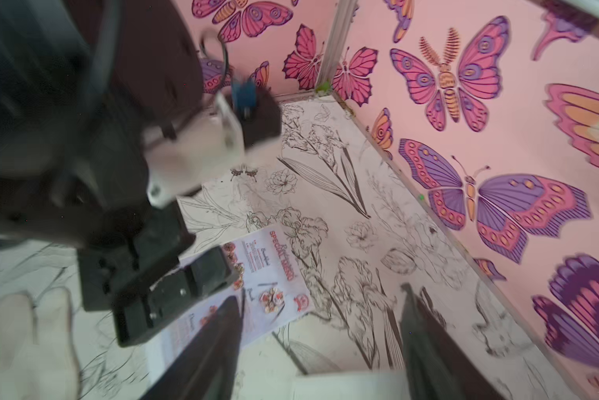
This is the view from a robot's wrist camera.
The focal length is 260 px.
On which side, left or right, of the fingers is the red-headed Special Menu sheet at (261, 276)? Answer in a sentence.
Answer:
The red-headed Special Menu sheet at (261, 276) lies to the gripper's left.
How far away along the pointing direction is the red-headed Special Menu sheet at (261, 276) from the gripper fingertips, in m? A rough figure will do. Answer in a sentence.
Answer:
For the fingertips to be even with the red-headed Special Menu sheet at (261, 276), the arm must advance 0.22 m.
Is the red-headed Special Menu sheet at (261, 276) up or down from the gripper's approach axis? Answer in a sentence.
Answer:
For pointing at the red-headed Special Menu sheet at (261, 276), the required vertical shift in the gripper frame is down.
